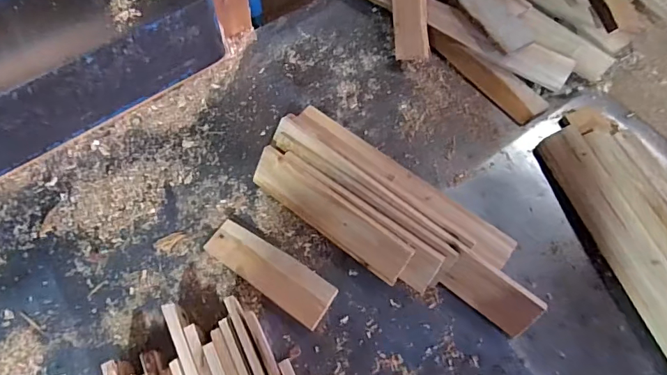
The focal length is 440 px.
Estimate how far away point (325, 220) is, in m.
0.675
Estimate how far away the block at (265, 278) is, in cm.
66.6
